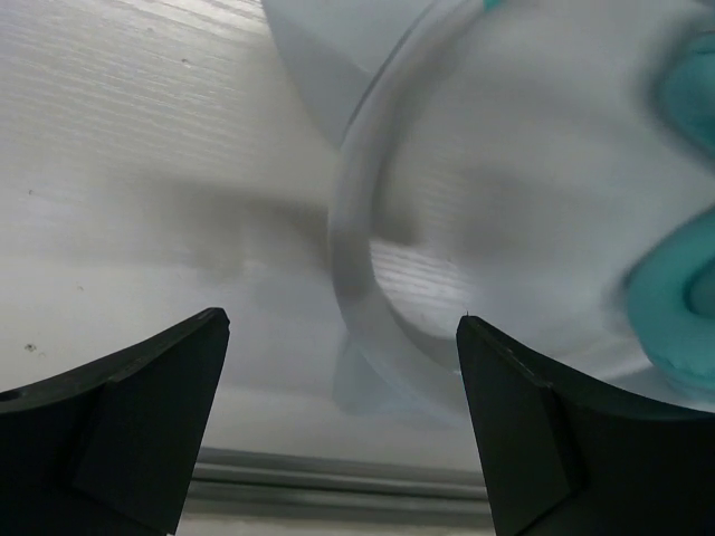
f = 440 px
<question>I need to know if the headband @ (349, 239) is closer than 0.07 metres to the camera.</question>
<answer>no</answer>
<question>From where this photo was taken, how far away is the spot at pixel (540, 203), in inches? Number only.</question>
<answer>7.0</answer>
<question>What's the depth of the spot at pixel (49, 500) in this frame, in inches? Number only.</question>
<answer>2.7</answer>
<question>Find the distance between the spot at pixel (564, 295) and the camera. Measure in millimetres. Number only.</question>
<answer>200</answer>
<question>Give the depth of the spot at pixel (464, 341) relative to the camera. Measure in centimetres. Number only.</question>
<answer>13.8</answer>
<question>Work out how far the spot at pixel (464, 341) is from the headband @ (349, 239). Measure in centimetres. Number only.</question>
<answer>6.1</answer>
